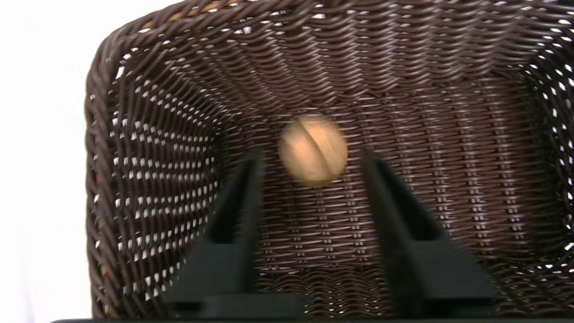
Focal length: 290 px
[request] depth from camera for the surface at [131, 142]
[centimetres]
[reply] 17.1 cm
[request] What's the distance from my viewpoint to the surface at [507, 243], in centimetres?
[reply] 21.8 cm
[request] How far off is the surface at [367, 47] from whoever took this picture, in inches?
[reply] 7.3 in
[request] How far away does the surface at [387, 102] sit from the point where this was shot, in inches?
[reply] 9.2 in
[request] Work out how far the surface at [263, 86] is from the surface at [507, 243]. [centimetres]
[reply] 22.0 cm
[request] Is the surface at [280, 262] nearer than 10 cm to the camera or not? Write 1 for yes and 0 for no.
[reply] 0
